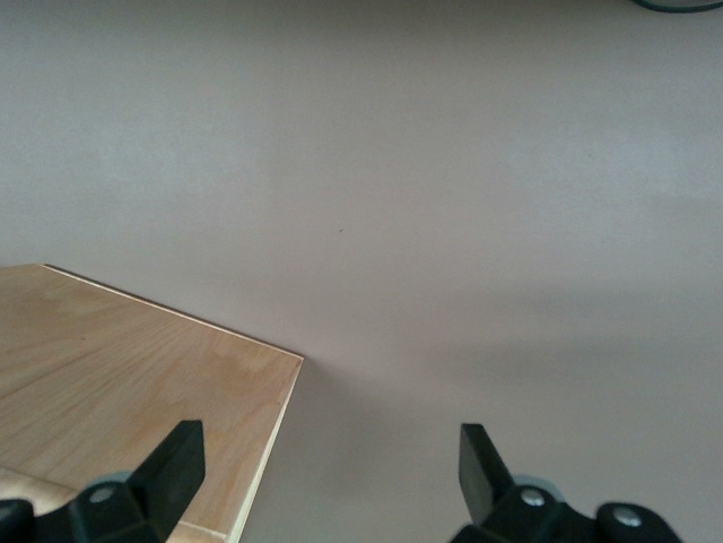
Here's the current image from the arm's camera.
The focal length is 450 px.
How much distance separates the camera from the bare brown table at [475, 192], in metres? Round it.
0.54m

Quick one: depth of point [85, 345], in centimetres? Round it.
43cm

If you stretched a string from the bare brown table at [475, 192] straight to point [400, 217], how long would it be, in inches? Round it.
4in

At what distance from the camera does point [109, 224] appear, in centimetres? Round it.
56cm

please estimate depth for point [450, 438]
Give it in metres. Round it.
0.63m

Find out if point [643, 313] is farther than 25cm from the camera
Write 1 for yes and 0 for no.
1

